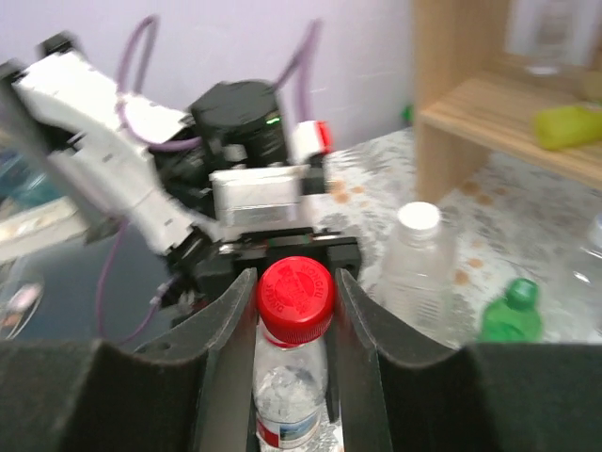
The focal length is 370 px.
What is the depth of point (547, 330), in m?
0.49
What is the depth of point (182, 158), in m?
0.33
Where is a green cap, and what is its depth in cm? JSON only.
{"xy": [521, 291], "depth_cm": 36.8}
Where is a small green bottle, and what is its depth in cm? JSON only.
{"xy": [511, 319], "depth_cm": 38.9}
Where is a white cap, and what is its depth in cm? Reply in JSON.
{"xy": [419, 218], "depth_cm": 37.8}
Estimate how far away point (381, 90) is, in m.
0.83
